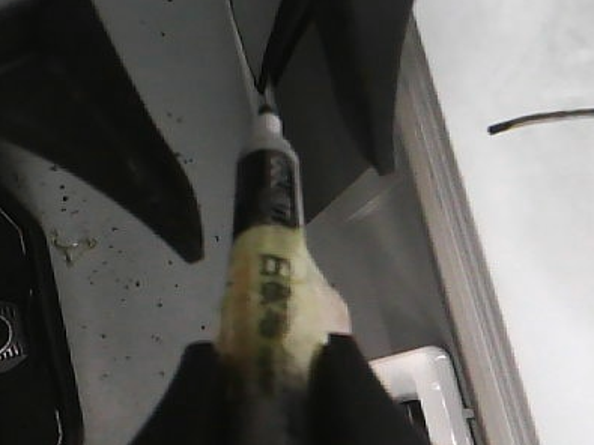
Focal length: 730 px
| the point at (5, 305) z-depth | 34.4 in |
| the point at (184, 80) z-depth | 46.5 in |
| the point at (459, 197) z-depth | 11.1 in |
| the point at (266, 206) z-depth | 5.6 in |
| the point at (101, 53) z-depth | 5.4 in |
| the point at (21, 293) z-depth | 36.7 in |
